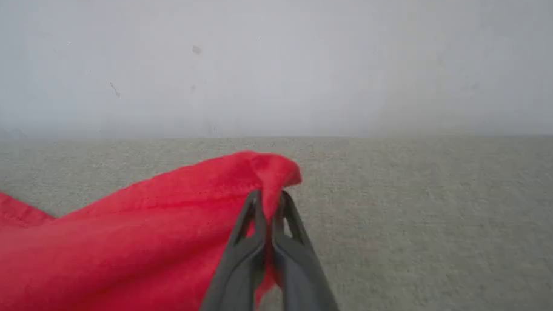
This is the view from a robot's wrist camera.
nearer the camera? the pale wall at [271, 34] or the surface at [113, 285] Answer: surface at [113, 285]
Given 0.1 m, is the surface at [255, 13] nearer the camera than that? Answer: No
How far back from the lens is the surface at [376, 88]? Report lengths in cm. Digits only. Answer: 34.9
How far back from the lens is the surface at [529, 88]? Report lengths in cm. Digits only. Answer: 33.4
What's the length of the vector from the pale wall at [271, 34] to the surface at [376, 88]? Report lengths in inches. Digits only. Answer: 5.3
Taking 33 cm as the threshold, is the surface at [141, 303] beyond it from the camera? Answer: No
